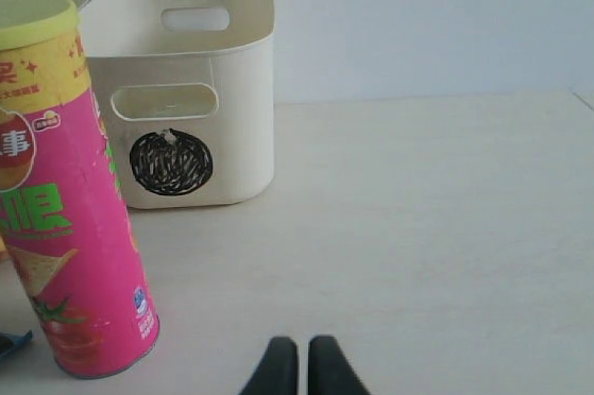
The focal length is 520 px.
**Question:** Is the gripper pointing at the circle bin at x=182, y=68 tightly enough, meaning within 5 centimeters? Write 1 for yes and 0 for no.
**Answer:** 0

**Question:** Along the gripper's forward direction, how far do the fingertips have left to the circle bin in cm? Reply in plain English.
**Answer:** Looks like 29.8 centimeters.

